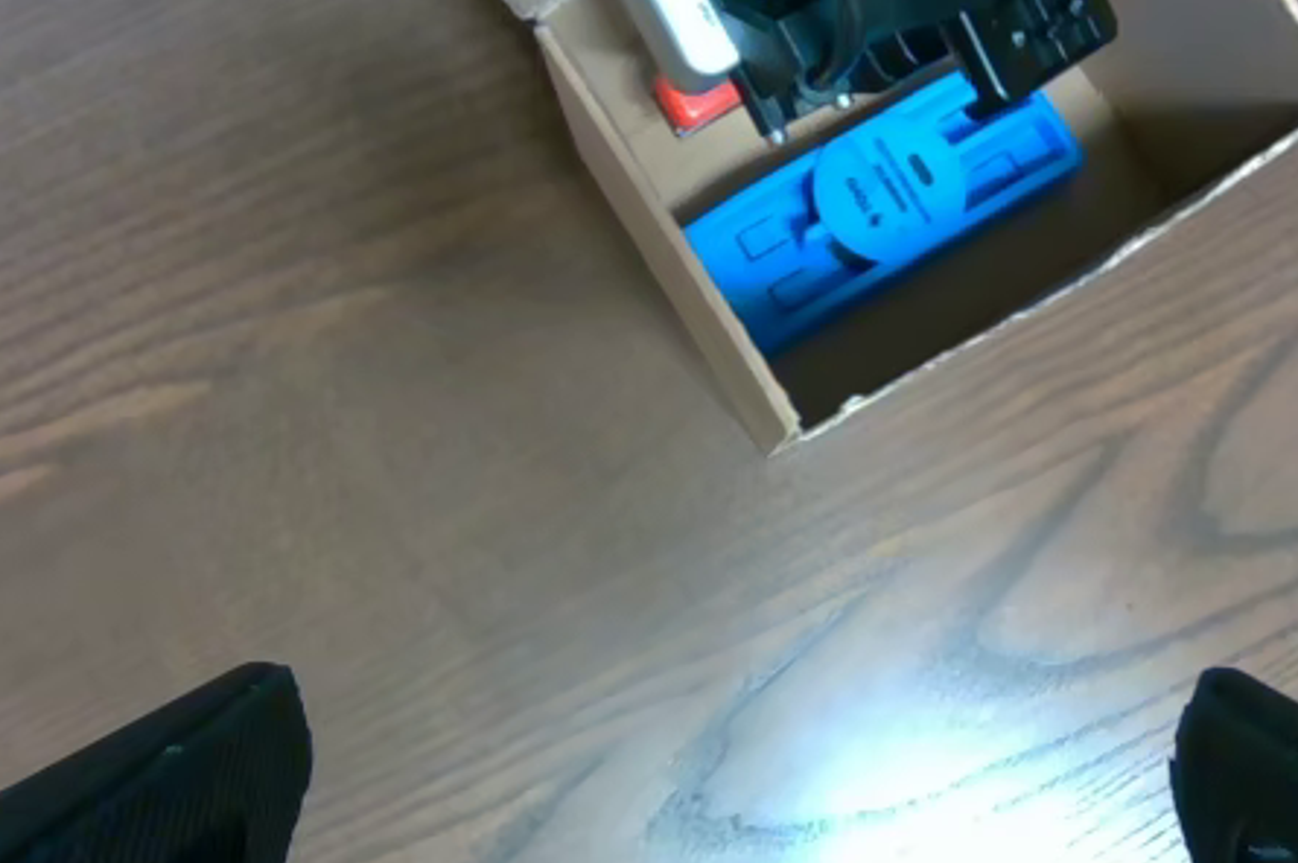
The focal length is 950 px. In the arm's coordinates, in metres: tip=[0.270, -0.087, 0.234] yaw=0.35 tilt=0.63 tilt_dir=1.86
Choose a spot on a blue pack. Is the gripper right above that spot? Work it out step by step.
Blue pack: at (879, 196)
Going straight down, the gripper lands at: (700, 597)
Gap right in the image: about 0.060 m
Gap up in the image: about 0.138 m
Image right, in the arm's axes = (cos(yaw), sin(yaw)) = (cos(0.35), sin(0.35)) = (0.939, 0.343)
Image up, in the arm's axes = (-sin(yaw), cos(yaw)) = (-0.343, 0.939)
Move = gap right * image right + gap up * image up = 0.060 * (0.939, 0.343) + 0.138 * (-0.343, 0.939) = (0.009, 0.150) m
Goal = tip + move = (0.270, -0.087) + (0.009, 0.150) = (0.279, 0.063) m
Length of the move = sqrt(0.009^2 + 0.150^2) = 0.150 m
Lined up (within 0.02 m)? 0.150 >= 0.02, so no
